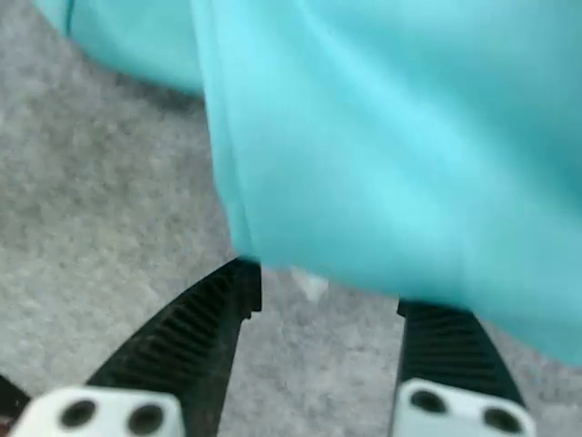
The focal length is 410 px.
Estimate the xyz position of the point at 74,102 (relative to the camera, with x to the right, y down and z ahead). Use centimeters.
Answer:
(-7.0, -3.7, 13.8)

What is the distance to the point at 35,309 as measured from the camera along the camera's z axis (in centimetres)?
19.9

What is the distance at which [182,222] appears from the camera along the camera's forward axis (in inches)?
6.39

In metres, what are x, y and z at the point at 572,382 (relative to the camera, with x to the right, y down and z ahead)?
(0.134, 0.079, 0.193)

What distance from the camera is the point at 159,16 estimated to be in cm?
11.4

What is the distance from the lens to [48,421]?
6.9 centimetres

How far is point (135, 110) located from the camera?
0.451 feet

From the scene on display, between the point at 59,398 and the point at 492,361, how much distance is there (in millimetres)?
86

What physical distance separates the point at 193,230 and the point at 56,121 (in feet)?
0.199

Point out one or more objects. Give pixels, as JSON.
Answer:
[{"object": "teal shirt", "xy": [365, 137]}]

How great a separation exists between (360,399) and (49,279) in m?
0.161

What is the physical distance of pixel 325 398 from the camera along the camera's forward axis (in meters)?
0.217

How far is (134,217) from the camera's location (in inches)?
6.40

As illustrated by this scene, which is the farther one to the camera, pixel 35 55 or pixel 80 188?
pixel 80 188

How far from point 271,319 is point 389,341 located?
2.15 inches

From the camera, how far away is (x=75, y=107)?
13.9 cm

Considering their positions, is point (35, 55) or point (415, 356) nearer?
point (415, 356)

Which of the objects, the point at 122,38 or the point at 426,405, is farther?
the point at 122,38
